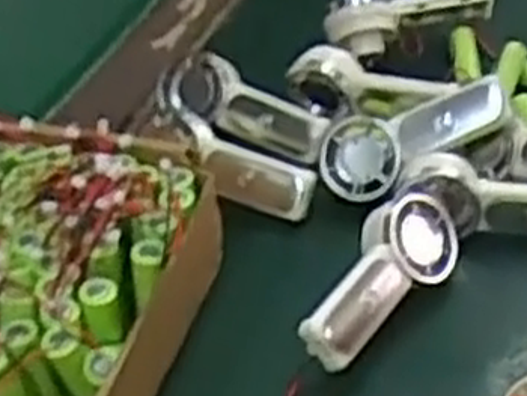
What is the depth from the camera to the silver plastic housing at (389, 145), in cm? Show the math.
Edge pixels: (320, 179), (503, 88)
Actual size across the view ~ 9.7 cm
Size in the image = sqrt((503 - 320)**2 + (179 - 88)**2) = 204 px
Focal length ~ 1140 px
Depth = focal length * actual size / size in the image = 1140 * 9.7 / 204 = 54.2 cm
